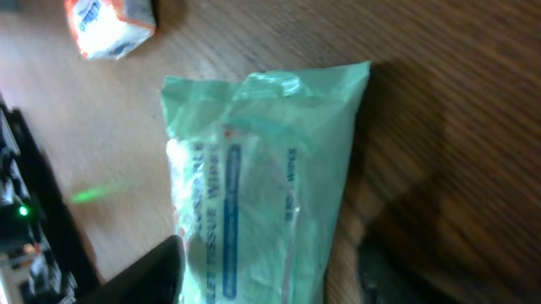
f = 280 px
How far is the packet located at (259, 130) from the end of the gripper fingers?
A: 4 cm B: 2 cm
A: 4 cm

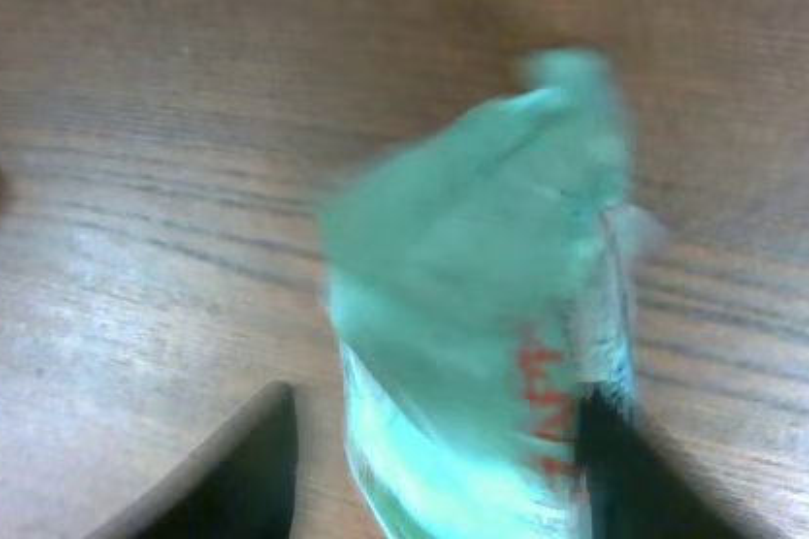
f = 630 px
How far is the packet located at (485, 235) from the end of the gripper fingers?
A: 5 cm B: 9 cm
A: 5 cm

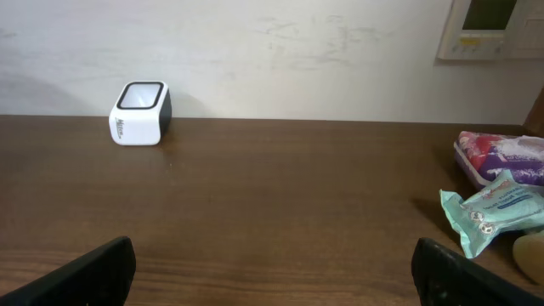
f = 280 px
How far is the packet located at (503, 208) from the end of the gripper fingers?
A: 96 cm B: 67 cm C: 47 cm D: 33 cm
D: 33 cm

